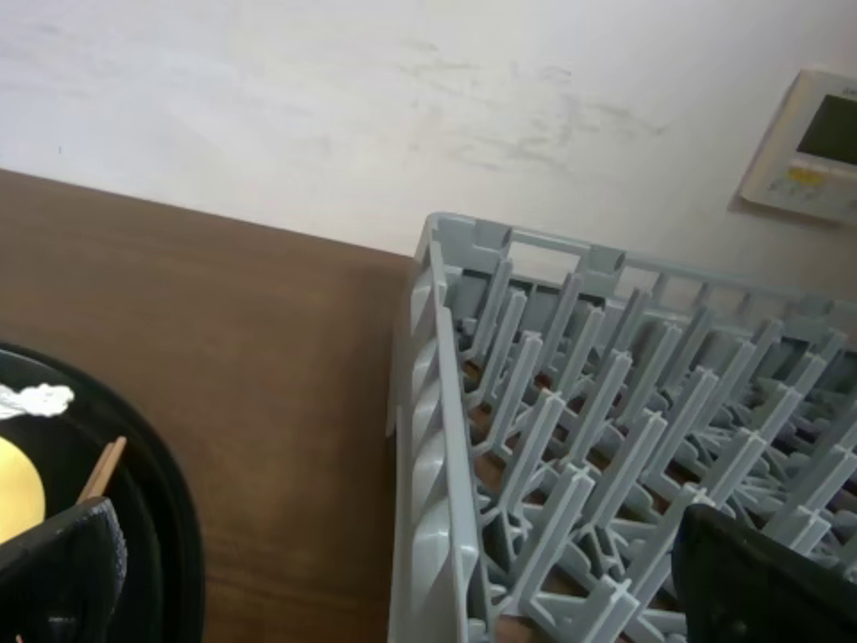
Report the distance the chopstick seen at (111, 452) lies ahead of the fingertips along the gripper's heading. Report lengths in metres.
~0.169 m
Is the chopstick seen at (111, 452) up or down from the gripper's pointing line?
down
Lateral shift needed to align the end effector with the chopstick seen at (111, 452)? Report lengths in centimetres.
left by 14.7 cm
